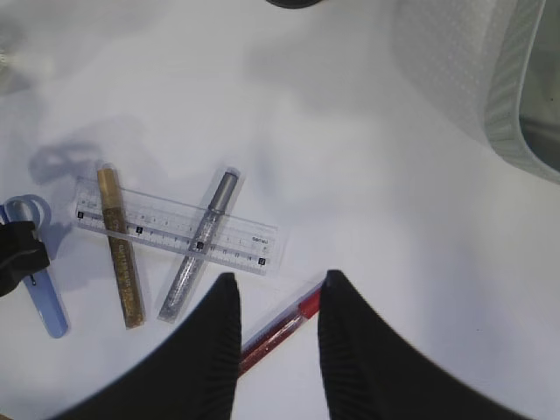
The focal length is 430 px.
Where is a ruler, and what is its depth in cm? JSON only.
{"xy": [162, 223], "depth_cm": 34.7}
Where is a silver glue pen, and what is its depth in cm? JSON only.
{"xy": [185, 279], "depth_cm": 34.5}
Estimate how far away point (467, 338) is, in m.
0.33
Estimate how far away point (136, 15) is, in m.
0.35
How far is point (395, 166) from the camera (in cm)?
33.0
